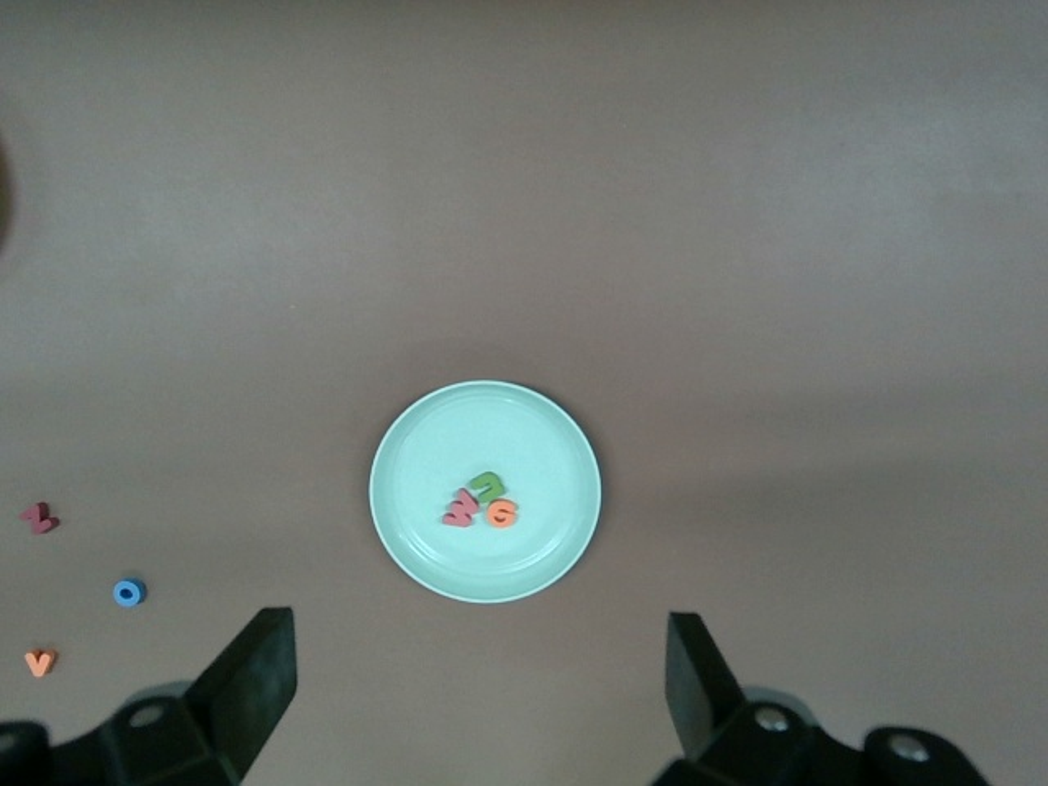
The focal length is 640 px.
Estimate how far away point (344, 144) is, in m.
0.521
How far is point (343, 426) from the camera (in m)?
0.560
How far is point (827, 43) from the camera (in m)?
0.506
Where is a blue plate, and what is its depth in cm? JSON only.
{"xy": [467, 429], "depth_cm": 55.2}
